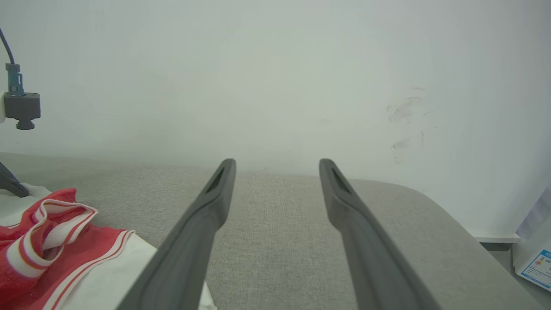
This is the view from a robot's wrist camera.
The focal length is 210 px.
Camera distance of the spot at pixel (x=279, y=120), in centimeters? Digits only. 53.4
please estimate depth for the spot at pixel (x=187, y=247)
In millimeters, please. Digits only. 65
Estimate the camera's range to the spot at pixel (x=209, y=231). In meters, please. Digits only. 0.076
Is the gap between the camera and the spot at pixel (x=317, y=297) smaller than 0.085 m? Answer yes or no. no
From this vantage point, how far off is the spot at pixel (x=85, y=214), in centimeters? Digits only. 22.7
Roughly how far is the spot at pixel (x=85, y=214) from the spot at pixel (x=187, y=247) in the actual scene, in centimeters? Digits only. 24.9
